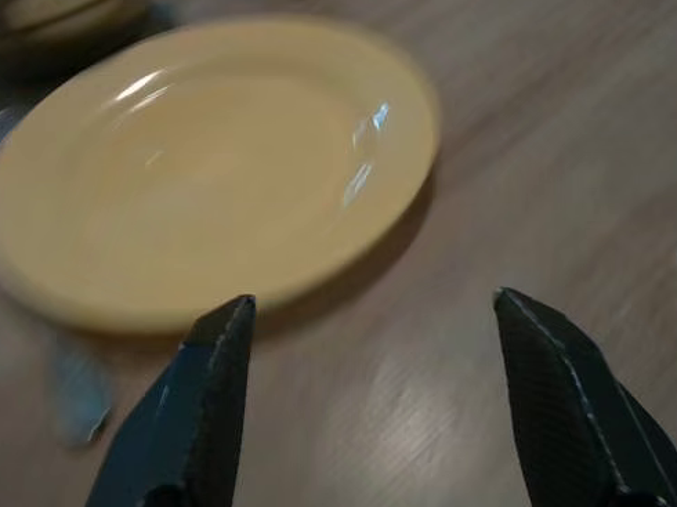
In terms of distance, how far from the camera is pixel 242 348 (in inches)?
3.82

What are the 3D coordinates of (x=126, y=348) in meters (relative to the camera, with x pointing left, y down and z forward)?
(0.076, 0.034, 0.200)

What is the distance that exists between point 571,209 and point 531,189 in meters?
0.018

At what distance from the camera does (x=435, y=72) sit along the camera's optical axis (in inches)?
11.63

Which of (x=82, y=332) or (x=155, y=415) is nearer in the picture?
(x=155, y=415)

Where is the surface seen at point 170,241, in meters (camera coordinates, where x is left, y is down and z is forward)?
(0.068, -0.005, 0.227)

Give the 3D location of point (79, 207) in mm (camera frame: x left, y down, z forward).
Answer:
(113, -20, 242)

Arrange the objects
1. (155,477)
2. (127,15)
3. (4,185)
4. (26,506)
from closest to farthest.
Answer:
(155,477) → (26,506) → (4,185) → (127,15)

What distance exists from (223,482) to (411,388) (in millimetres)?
112

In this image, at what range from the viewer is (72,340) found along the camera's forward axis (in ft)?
0.672

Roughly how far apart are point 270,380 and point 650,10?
302 millimetres

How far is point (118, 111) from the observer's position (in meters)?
0.285

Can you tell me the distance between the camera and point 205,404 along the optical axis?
0.243 feet

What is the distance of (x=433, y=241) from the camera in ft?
0.727

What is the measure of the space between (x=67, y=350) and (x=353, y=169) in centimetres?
13.3

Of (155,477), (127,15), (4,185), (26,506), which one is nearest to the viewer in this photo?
(155,477)

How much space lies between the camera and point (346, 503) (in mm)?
164

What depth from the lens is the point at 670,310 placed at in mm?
196

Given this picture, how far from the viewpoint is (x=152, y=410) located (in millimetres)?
73

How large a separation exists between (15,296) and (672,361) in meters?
0.236

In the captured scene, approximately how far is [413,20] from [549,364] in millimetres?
300

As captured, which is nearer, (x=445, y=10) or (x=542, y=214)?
(x=542, y=214)

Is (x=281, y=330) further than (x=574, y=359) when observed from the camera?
Yes
